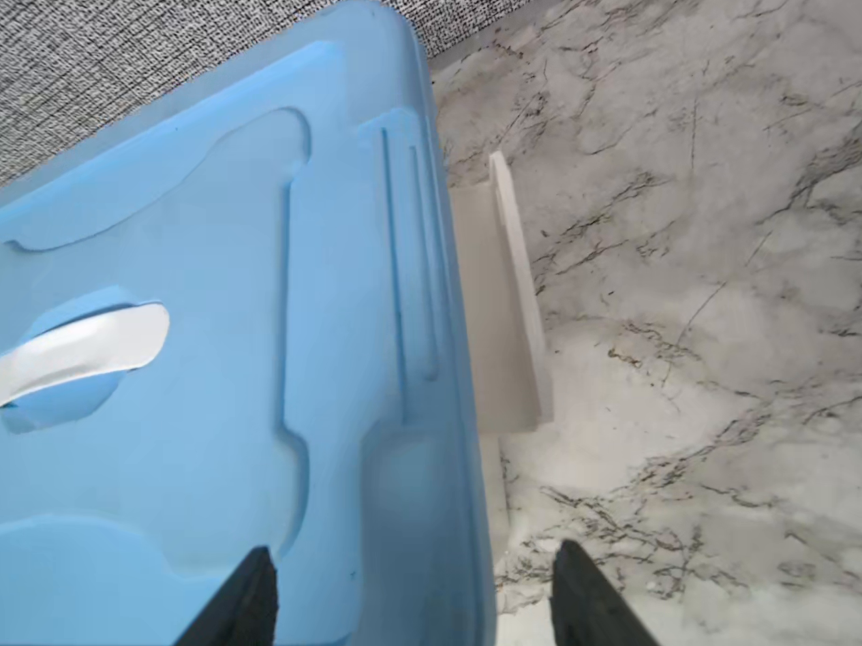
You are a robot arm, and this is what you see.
Input: In the wrist camera image, which vertical direction is the blue lid from the white handle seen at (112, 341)? Reply with down or up. Format: JSON
Output: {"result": "down"}
Input: gripper goes 0.041 m forward, fingertips short of the white handle? Format: JSON
Output: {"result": true}
Input: what sideways direction should the white handle move in to be centred in the image horizontally? Format: JSON
Output: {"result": "right"}
Input: To narrow the gripper's gap from the blue lid, is a move to the left or to the right needed? Format: JSON
Output: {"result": "left"}
